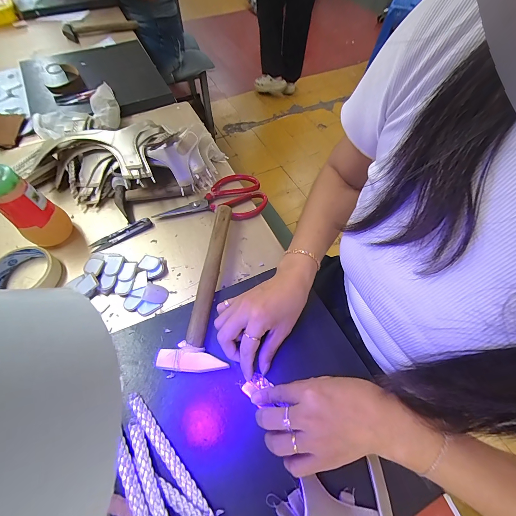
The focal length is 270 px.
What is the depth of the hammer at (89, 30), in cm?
80.6
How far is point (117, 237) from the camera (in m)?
0.44
